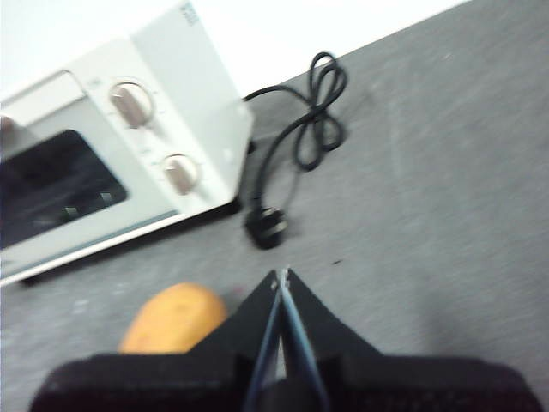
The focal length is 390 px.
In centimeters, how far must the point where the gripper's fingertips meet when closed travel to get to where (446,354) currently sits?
13.4

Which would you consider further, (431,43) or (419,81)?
(431,43)

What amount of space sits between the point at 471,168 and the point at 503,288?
125 millimetres

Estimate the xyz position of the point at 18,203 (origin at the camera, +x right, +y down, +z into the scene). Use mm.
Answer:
(-285, -1, 422)

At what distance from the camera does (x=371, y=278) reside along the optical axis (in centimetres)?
27.9

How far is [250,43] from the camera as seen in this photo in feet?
2.284

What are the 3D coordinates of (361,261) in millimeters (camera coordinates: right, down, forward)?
(61, 43, 296)

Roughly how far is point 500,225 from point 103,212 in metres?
0.376

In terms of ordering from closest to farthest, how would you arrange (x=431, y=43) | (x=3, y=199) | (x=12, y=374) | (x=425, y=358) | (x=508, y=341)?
(x=425, y=358), (x=508, y=341), (x=12, y=374), (x=3, y=199), (x=431, y=43)

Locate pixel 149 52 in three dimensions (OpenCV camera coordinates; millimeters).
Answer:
(-112, -129, 330)

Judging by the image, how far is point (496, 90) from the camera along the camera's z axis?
39.9cm

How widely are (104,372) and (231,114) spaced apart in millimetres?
437

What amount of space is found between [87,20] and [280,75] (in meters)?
0.342

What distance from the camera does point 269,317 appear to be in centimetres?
9.6

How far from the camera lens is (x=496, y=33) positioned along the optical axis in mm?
505

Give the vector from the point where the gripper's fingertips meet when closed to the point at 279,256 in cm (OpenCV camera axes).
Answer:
(-0.2, 2.0, 21.0)

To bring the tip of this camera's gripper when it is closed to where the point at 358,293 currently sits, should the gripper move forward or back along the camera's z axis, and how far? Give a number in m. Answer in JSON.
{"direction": "forward", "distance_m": 0.140}

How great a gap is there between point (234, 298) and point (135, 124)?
0.173 meters

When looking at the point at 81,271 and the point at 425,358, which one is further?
the point at 81,271

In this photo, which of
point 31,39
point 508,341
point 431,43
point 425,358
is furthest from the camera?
point 31,39

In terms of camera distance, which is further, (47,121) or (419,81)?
(419,81)

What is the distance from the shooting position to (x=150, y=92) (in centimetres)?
33.5

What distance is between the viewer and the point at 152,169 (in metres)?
0.380

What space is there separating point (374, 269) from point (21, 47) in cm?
74.3

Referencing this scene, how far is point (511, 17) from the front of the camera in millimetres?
525

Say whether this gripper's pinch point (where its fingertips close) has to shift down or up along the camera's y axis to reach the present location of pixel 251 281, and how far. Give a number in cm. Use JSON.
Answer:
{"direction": "down", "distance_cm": 4.0}

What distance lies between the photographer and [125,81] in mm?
329
